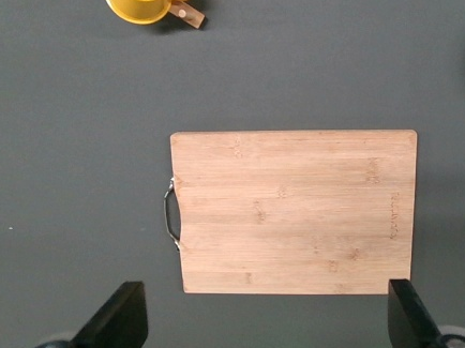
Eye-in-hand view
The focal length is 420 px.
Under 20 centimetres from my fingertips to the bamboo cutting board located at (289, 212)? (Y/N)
N.

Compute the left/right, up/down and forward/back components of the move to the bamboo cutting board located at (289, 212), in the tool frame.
Right by 0.3 centimetres, down by 6.1 centimetres and forward by 41.1 centimetres.

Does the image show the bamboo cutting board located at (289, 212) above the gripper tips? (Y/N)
Y.

